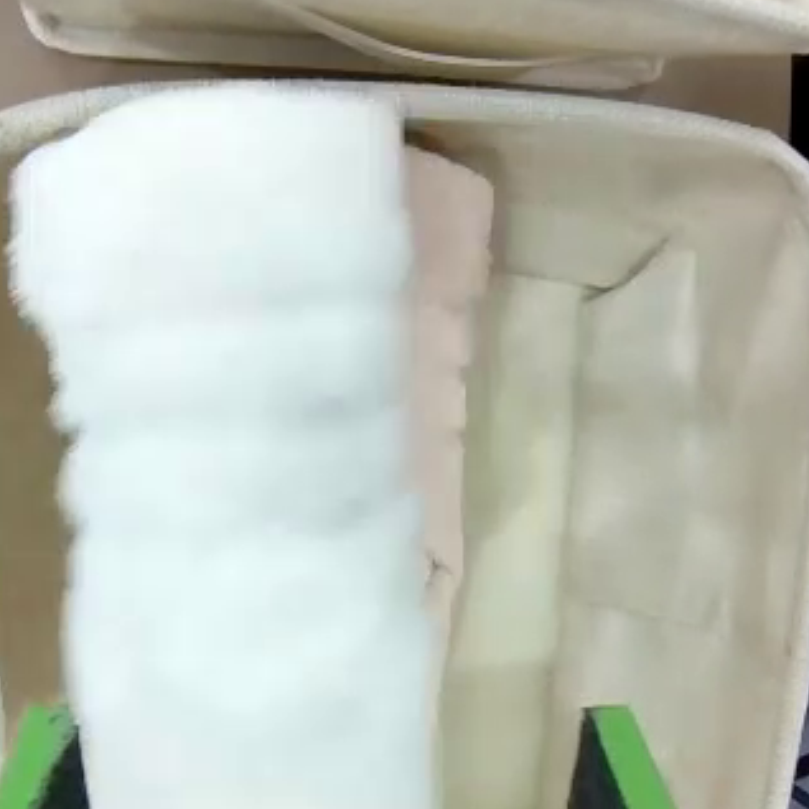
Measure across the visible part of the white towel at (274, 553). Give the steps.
Real size ≈ 6.9 cm
Edge pixels: (71, 570), (420, 541)
Size in pixels = √((420 − 71)² + (570 − 541)²) = 350 px
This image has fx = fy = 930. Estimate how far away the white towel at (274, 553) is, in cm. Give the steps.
Depth = focal length × real size / size in pixels = 930 × 6.9 / 350 = 18.3 cm
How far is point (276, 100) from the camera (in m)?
0.154
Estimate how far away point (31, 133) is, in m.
0.168
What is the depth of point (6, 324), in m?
0.281
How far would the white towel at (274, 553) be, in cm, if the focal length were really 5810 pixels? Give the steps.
Depth = focal length × real size / size in pixels = 5810 × 6.9 / 350 = 114.5 cm
